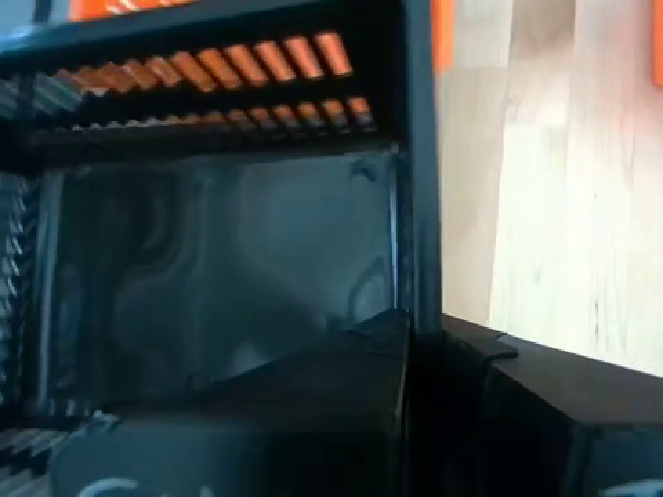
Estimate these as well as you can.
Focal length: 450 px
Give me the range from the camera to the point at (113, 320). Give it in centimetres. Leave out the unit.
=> 25.3
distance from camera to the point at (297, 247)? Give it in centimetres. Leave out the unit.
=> 23.0
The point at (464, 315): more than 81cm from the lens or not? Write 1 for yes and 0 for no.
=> 0
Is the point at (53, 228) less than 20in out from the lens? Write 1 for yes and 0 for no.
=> 1
